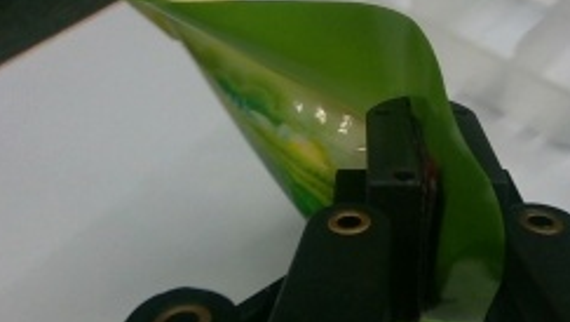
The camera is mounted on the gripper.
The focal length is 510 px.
1. Tell me the distance from the camera to pixel (104, 29). (in mm)
I'd estimate 433 mm.
2. So how far away from us is pixel (195, 156) in this picture? (in mm)
Around 335 mm.
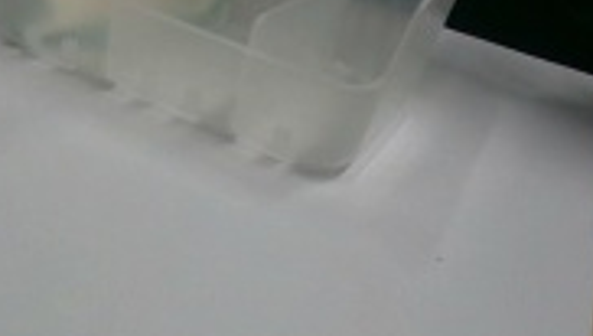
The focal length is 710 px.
3. Tell me the distance from the camera to pixel (255, 207). (in mm)
I'd estimate 315 mm.
4. So how far away from us is pixel (102, 272) in this picture? (in mm)
Around 255 mm.
